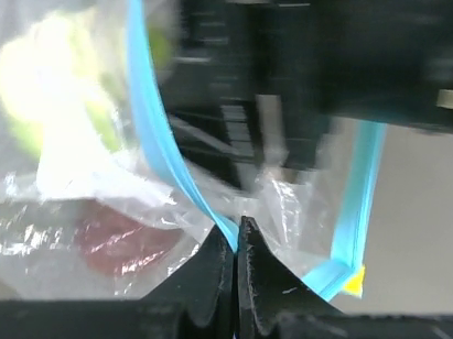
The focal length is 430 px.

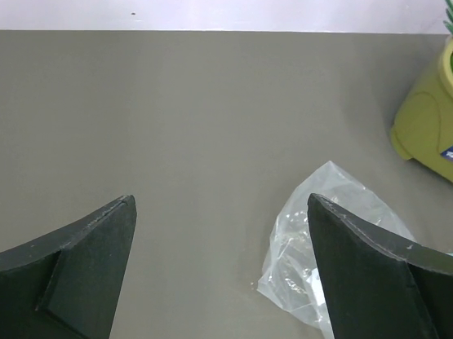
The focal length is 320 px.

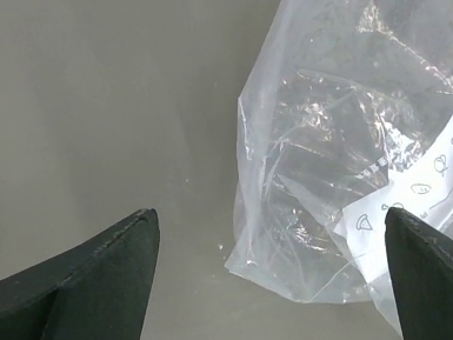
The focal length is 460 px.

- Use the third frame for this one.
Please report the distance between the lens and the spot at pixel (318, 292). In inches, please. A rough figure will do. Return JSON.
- {"value_in": 10}
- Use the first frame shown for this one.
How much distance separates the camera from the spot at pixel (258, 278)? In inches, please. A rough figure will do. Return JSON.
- {"value_in": 4}
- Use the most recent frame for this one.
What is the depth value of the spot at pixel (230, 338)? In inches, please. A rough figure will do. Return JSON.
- {"value_in": 11}
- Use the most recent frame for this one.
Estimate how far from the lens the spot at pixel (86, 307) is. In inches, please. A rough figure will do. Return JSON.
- {"value_in": 4}
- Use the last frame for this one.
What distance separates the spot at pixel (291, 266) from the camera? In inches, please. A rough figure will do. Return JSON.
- {"value_in": 10}
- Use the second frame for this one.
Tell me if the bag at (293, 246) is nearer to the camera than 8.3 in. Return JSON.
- {"value": false}
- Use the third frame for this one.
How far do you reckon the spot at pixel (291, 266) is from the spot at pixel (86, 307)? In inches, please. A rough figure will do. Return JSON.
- {"value_in": 7}
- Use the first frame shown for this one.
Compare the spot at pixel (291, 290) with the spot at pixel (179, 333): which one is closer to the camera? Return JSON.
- {"value": "spot at pixel (179, 333)"}
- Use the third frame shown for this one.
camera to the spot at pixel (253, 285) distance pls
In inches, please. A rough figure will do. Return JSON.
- {"value_in": 11}
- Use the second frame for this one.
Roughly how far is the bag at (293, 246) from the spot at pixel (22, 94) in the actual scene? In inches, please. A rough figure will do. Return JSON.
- {"value_in": 19}
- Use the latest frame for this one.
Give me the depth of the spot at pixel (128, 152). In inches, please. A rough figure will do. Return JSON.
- {"value_in": 11}
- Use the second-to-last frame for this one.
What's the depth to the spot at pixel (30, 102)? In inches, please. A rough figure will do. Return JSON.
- {"value_in": 20}
